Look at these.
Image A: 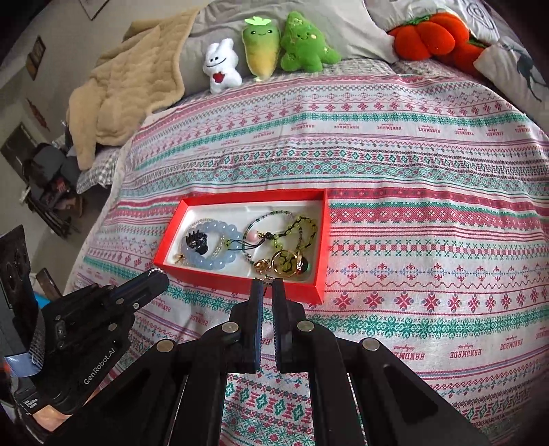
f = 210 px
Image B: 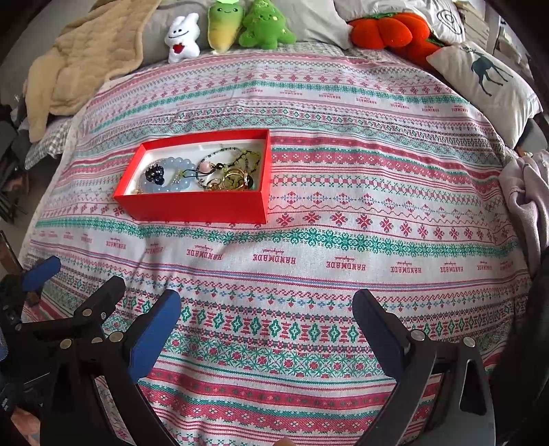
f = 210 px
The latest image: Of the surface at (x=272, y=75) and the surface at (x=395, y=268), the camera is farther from the surface at (x=272, y=75).
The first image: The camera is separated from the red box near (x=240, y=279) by 170 mm.
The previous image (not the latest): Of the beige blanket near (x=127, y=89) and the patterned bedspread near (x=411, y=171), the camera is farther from the beige blanket.
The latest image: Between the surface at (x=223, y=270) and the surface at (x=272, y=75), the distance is 377 mm.
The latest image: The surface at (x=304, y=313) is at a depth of 185 mm.
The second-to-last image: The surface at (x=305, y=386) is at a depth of 149 mm.
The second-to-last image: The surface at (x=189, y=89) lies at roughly 630 mm from the camera.
